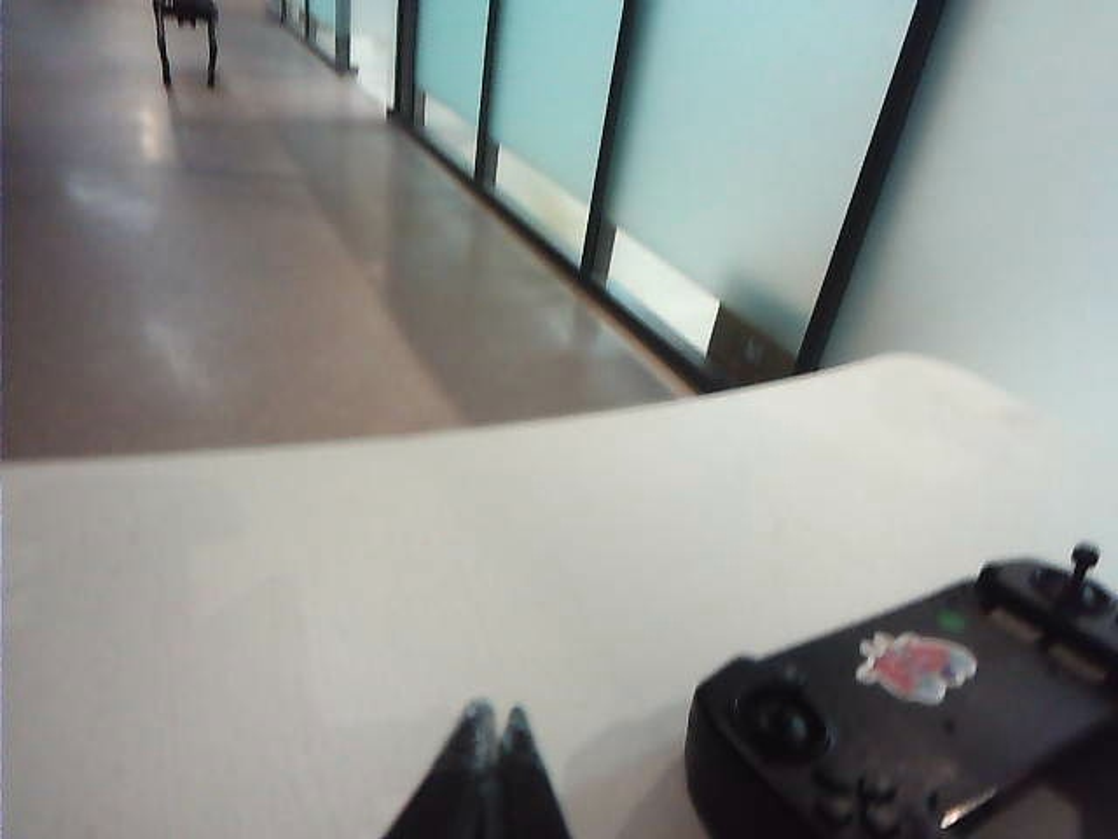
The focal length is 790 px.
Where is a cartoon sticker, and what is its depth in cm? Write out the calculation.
Pixel: (914, 665)
Edge pixels: (865, 657), (967, 679)
Apparent size = √((967 - 865)² + (679 - 657)²) = 104 px
Real size ≈ 3.7 cm
Distance from the camera = focal length · real size / apparent size = 790 · 3.7 / 104 = 28.1 cm
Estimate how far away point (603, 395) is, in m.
2.100
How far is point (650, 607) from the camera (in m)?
0.347
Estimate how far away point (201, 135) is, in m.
3.622
